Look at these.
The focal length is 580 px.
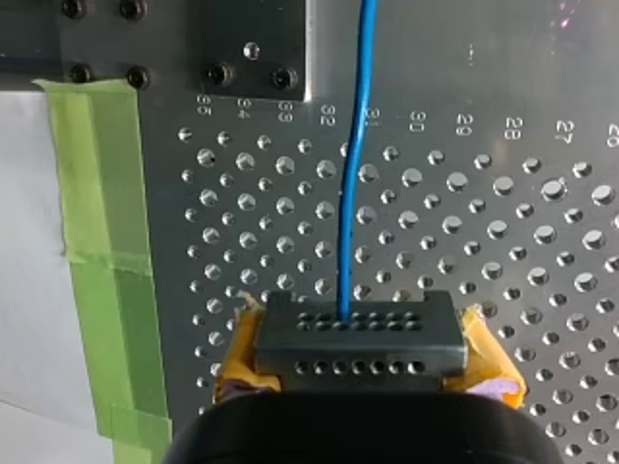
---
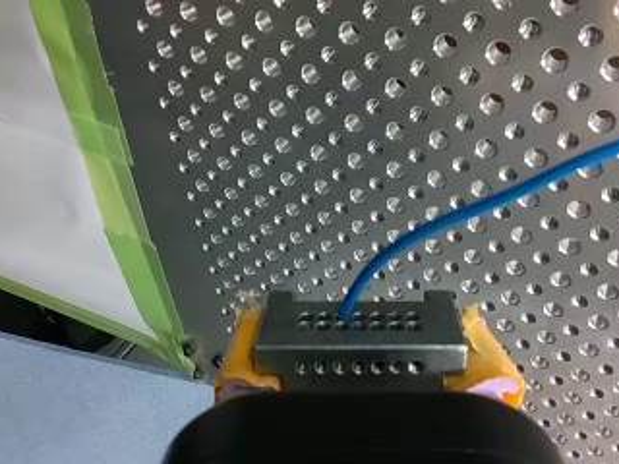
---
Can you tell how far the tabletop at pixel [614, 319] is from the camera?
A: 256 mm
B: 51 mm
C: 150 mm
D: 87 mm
A
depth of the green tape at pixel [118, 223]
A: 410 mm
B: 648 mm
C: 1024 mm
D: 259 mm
A
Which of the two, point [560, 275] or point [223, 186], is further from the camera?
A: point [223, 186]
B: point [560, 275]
A
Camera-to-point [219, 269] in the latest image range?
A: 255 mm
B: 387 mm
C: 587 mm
B
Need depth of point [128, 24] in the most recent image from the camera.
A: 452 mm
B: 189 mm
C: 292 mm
C
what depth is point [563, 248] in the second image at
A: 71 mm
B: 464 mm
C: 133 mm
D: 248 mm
D
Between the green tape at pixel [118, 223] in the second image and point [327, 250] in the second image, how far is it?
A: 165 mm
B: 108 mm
A
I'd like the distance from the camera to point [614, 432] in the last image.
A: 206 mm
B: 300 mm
B
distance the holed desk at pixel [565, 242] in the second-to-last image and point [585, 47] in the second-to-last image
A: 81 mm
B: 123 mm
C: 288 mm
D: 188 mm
A
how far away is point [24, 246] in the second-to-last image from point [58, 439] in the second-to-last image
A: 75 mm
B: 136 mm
B
